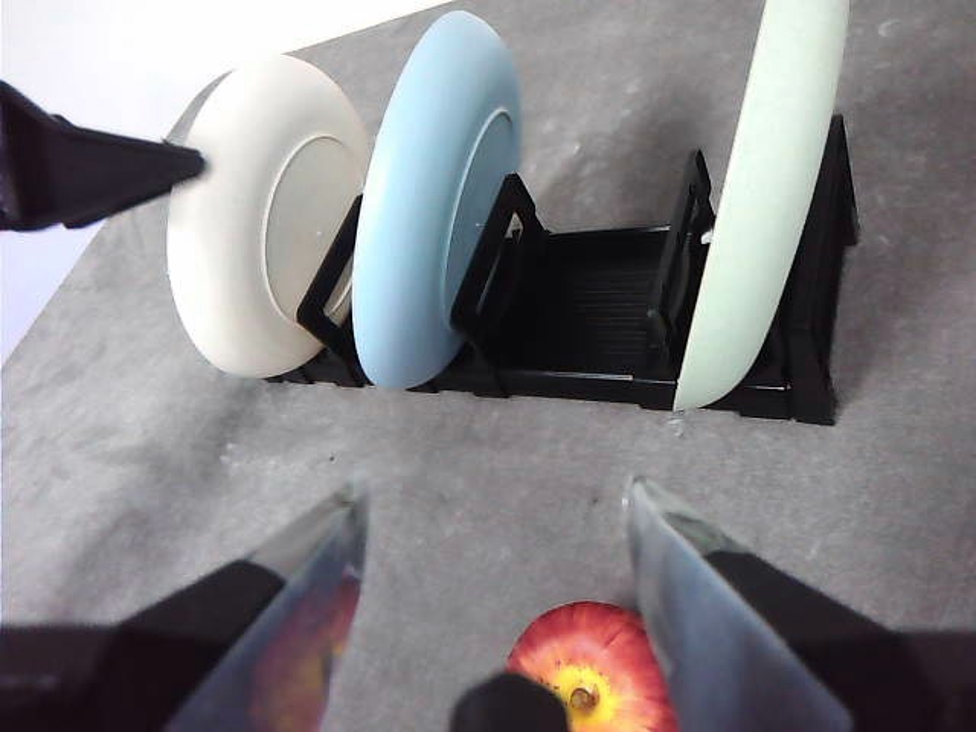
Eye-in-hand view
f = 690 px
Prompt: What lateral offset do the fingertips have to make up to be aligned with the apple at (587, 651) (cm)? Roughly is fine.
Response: right 3 cm

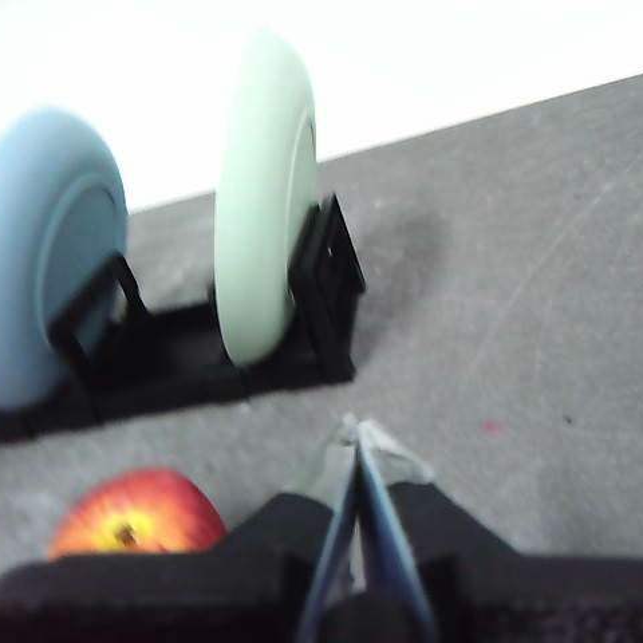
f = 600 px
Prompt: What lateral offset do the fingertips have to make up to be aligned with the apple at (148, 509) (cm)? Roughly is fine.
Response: left 8 cm

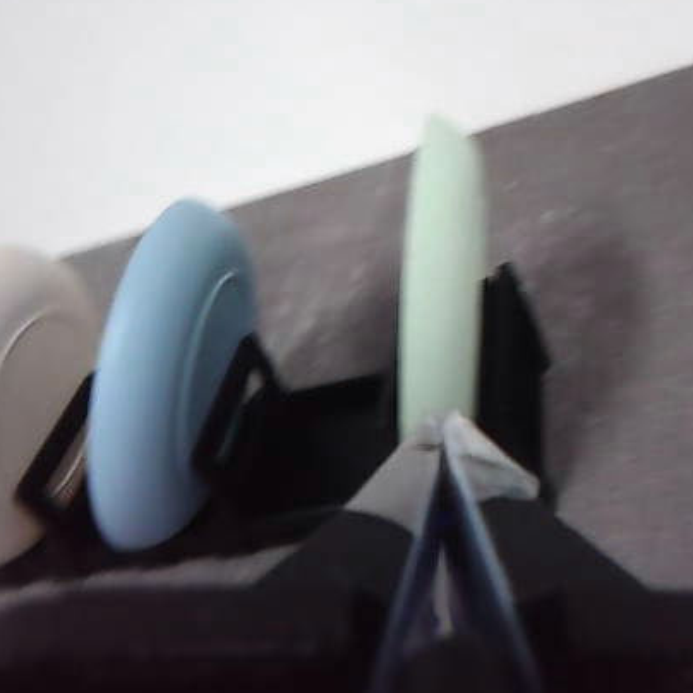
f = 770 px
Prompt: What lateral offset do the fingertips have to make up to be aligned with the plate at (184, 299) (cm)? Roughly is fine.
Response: left 12 cm

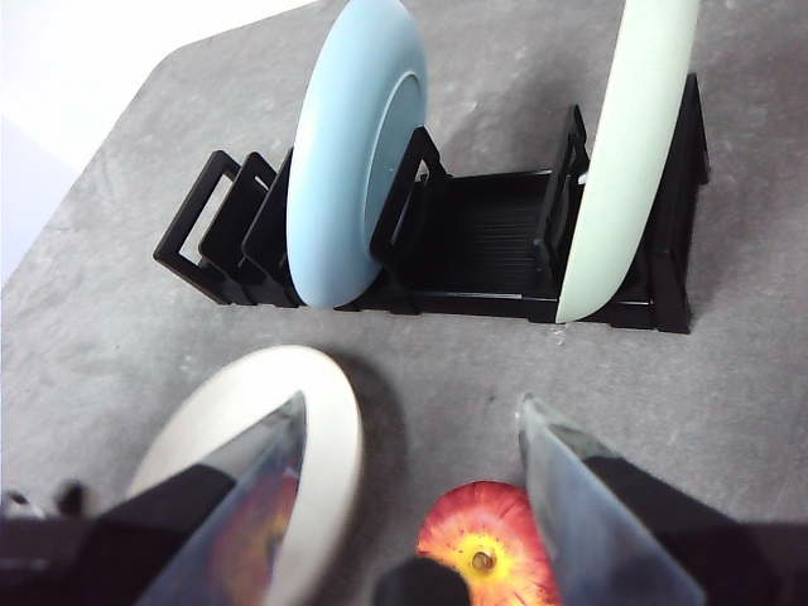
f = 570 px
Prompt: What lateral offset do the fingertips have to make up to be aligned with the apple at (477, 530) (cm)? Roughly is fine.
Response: right 3 cm

